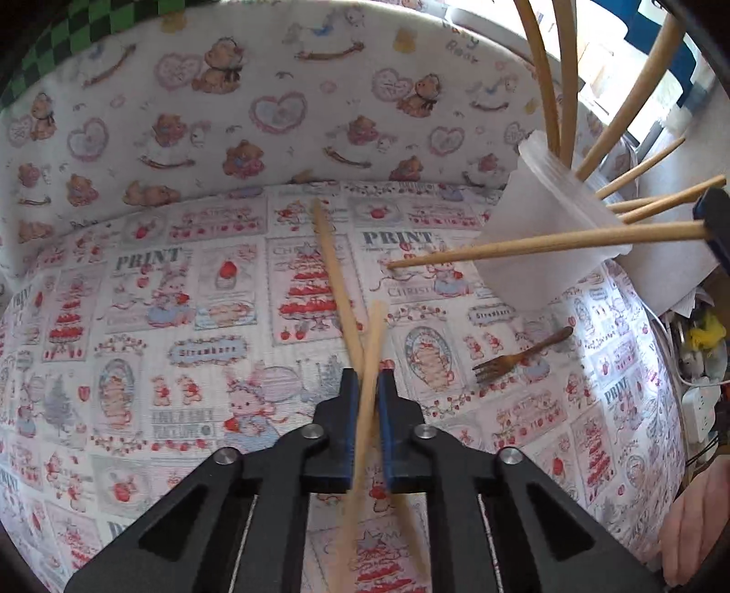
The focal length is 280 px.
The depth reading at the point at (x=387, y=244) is 18.7 cm.
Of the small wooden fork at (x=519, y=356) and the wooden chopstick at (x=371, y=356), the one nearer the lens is the wooden chopstick.
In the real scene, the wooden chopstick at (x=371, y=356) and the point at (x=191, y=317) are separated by 9.9 cm, point to point.
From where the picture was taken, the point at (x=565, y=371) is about 16.6 cm away.
